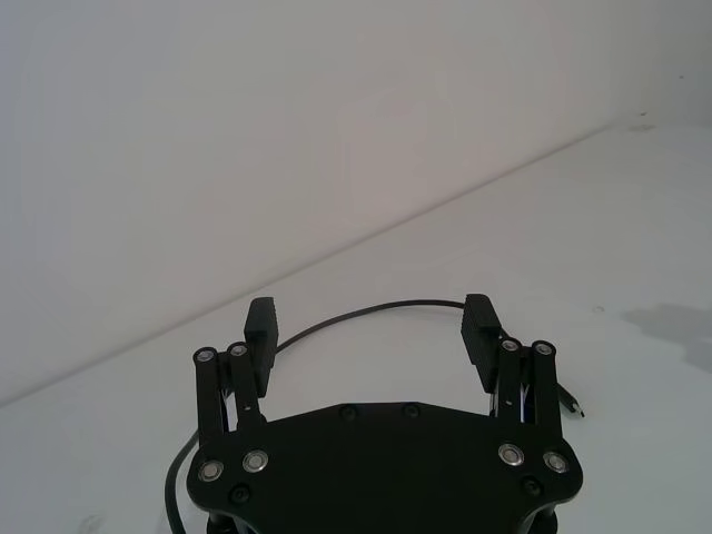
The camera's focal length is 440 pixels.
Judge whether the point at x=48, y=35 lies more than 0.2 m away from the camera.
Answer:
yes
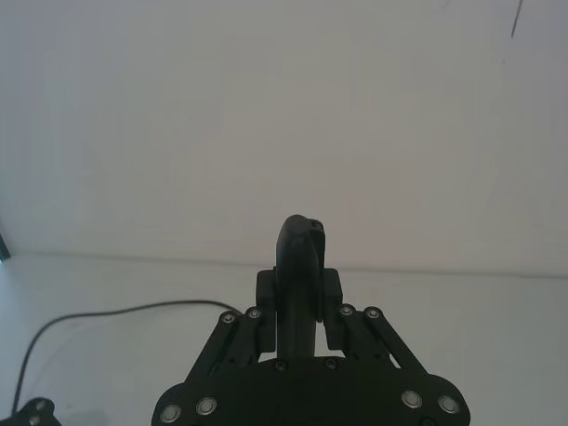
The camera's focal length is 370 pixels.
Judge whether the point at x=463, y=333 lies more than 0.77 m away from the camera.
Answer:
no
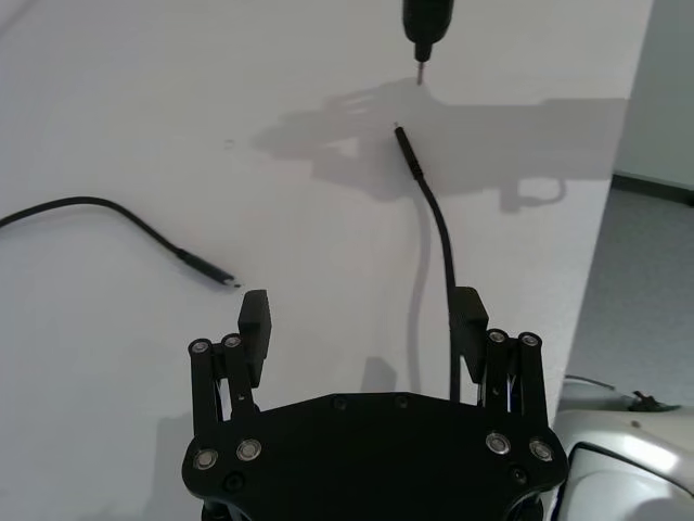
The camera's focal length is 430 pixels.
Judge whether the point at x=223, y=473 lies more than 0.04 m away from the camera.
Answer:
yes
